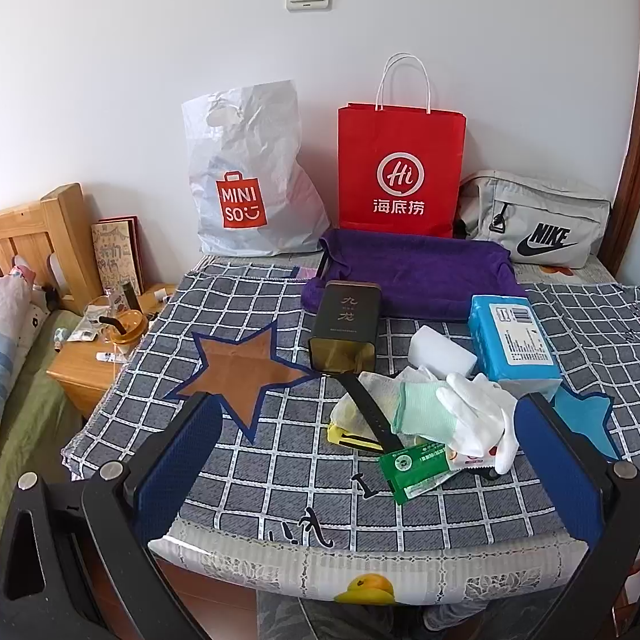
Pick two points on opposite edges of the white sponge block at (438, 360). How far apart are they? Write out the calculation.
Actual span ≈ 4.8 cm
Edge pixels: (431, 373), (451, 340)
Apparent span = √((451 − 431)² + (373 − 340)²) = 39 px
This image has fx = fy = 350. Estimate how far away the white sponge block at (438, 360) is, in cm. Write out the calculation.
Depth = focal length × actual span ÷ apparent span = 350 × 4.8 ÷ 39 = 43.1 cm
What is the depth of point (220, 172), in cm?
52.6
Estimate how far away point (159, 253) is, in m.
0.827
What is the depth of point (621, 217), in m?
0.734
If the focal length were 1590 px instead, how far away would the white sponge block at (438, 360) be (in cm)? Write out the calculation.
Depth = focal length × actual span ÷ apparent span = 1590 × 4.8 ÷ 39 = 195.7 cm
